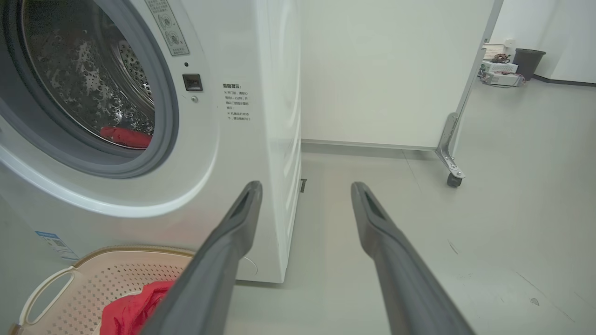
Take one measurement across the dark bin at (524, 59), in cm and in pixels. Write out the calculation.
Physical size ≈ 25.0 cm
Opposite edges: (515, 54), (537, 67)
Size in the image = √((537 - 515)² + (67 - 54)²) = 26 px
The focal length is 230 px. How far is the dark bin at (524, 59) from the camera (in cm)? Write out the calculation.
Depth = focal length · physical size / size in the image = 230 · 25.0 / 26 = 221.2 cm
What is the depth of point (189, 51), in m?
0.262
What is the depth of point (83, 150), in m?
0.407
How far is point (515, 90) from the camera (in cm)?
193.7
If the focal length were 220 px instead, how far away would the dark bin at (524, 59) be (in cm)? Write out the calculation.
Depth = focal length · physical size / size in the image = 220 · 25.0 / 26 = 211.5 cm
